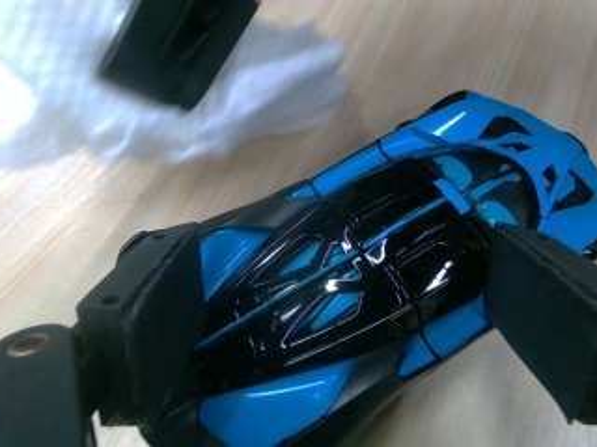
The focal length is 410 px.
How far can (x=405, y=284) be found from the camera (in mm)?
95

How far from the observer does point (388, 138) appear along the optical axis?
12.7 cm

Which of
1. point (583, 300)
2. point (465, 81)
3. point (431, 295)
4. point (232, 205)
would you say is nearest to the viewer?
point (583, 300)

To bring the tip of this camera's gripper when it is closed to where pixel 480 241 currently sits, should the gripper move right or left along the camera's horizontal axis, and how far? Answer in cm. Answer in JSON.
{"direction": "right", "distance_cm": 3.4}

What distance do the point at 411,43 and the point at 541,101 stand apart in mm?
60

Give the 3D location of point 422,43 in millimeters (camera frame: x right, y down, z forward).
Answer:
(55, -80, 177)

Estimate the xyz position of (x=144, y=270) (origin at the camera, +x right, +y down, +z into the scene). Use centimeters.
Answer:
(-2.6, 0.8, 6.8)

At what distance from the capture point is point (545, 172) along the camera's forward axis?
0.395ft

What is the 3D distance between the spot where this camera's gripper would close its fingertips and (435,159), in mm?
39

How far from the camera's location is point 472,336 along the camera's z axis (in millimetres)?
95

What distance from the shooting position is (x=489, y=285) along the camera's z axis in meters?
0.091

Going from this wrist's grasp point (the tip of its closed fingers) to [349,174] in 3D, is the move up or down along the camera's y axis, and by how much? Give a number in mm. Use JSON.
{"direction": "up", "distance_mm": 22}

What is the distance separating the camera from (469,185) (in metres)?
0.113

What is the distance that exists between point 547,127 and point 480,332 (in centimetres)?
8.1

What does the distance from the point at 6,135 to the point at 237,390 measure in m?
0.085

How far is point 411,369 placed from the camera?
9.4 centimetres

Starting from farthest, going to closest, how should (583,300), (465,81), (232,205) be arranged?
(465,81)
(232,205)
(583,300)

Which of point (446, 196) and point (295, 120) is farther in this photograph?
point (295, 120)

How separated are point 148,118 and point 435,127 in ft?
0.278

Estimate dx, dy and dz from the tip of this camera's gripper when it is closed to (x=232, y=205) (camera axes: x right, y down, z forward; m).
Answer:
(-0.035, -0.014, 0.030)

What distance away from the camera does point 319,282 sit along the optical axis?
96mm

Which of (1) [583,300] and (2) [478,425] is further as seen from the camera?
(2) [478,425]

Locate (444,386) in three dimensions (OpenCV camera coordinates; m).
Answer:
(0.042, 0.047, 0.115)

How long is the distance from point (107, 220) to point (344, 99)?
0.332 ft

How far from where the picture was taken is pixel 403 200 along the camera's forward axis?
103mm

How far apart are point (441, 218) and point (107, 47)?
0.091m

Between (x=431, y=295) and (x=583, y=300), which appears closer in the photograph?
(x=583, y=300)
